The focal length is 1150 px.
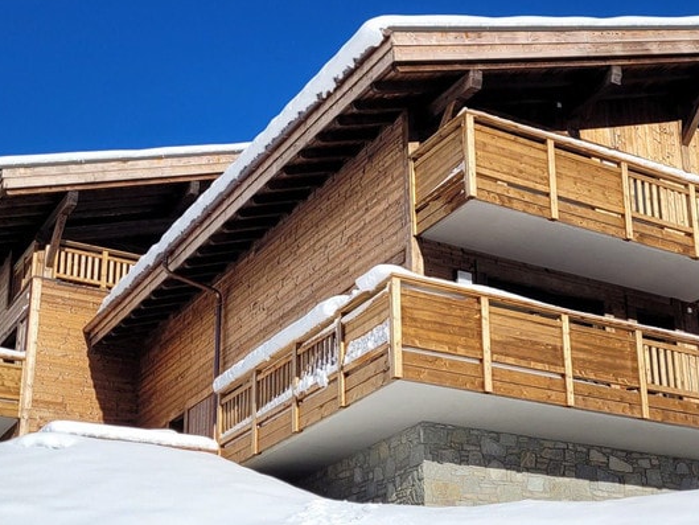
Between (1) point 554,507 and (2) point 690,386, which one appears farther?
(2) point 690,386

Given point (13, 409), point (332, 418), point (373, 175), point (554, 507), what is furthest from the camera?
point (13, 409)

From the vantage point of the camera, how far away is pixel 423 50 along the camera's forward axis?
1452 cm

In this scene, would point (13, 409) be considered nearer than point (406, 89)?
No

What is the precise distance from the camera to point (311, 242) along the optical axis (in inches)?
694

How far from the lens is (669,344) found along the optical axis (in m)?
14.7

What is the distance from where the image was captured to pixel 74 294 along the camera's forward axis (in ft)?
75.4

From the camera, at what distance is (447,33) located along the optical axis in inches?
579

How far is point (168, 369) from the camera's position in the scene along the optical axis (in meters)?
22.1

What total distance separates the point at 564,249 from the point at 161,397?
31.8ft

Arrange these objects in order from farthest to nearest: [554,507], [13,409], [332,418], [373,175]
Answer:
[13,409] → [373,175] → [332,418] → [554,507]

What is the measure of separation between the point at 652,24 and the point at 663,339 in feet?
15.9

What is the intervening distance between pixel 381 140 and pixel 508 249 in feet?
7.88

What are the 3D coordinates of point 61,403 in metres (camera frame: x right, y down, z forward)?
(-5.41, 2.69, 22.27)

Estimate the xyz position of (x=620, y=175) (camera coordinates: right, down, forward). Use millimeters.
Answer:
(3640, -1181, 15334)

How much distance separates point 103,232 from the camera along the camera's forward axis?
961 inches

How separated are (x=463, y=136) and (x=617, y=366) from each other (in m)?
3.41

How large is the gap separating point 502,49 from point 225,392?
6.29 m

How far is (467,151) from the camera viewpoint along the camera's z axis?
45.4 ft

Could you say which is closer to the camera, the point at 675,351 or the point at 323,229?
the point at 675,351

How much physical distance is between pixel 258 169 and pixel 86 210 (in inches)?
307

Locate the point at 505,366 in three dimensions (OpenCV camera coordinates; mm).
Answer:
(1794, 1198, 13121)

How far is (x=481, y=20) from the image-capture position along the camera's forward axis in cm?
1499
